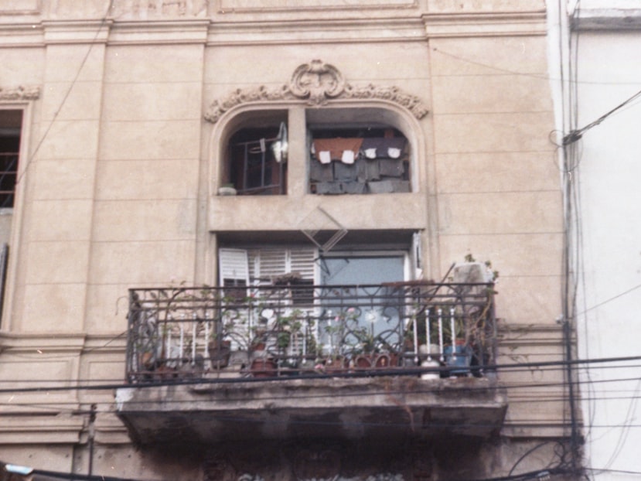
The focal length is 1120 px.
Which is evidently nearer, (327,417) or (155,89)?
(327,417)

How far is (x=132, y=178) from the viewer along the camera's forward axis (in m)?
13.3

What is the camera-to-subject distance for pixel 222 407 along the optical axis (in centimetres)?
1129

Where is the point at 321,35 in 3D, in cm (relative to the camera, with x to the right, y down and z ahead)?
(1, -257, 1402)

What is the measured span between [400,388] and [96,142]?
4.92 meters

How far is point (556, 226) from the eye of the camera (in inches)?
504

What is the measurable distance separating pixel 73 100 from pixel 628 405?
24.3ft

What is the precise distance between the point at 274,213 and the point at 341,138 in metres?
1.60

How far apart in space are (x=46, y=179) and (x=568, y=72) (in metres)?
6.40

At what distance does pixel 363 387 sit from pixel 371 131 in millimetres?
4178

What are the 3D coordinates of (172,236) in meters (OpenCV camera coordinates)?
(-1.72, -0.05, 13.03)

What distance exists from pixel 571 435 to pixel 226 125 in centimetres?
550

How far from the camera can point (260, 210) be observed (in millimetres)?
13254

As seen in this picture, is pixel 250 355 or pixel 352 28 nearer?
pixel 250 355

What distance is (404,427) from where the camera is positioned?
11590 mm

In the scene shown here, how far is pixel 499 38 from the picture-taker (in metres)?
13.8

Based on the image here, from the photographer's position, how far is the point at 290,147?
44.9 ft

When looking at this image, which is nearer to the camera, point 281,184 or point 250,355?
point 250,355

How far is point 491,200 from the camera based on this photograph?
513 inches

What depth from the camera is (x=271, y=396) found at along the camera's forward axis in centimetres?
1130

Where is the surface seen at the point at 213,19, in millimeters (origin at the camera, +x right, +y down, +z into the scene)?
(-1342, -2777, 14092)
